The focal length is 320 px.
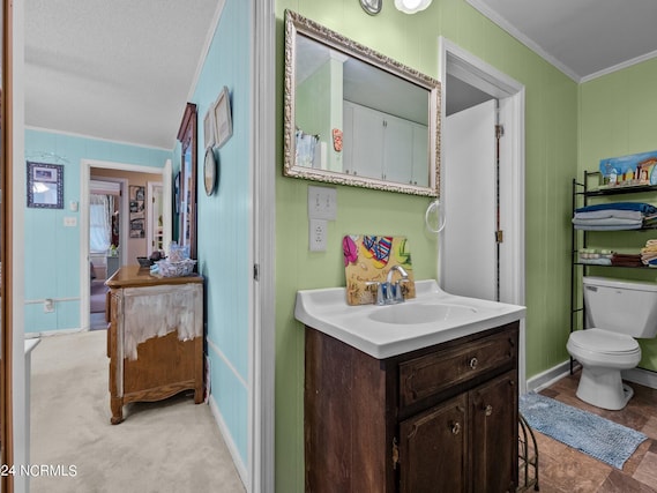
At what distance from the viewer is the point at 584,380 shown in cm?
210

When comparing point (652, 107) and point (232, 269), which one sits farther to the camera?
point (652, 107)

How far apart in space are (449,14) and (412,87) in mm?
575

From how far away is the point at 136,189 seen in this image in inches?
248

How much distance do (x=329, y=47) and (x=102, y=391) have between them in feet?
9.15

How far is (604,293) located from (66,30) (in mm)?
4157

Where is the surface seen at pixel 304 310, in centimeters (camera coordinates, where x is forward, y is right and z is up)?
(122, -9, -24)

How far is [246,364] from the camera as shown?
1.49m

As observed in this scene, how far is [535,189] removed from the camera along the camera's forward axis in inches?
89.9

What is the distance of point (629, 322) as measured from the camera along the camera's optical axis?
216cm

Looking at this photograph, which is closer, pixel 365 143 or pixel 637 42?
pixel 365 143

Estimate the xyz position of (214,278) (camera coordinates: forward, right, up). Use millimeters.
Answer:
(2167, -762, -217)

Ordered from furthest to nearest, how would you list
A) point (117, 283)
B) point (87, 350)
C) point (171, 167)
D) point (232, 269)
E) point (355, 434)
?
point (171, 167)
point (87, 350)
point (117, 283)
point (232, 269)
point (355, 434)

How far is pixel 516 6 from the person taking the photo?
1858mm

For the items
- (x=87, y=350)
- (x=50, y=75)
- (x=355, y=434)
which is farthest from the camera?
(x=87, y=350)

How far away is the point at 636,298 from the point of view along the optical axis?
6.97 feet

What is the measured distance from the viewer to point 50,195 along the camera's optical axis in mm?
3946

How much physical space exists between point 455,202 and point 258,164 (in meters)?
1.78

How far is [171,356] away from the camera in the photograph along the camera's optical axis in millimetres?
2227

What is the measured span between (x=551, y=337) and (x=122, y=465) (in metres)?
2.91

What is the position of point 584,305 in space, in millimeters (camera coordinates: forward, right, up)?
(2443, 2052, -471)

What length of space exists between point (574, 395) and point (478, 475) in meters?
1.63

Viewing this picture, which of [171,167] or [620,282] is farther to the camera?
[171,167]
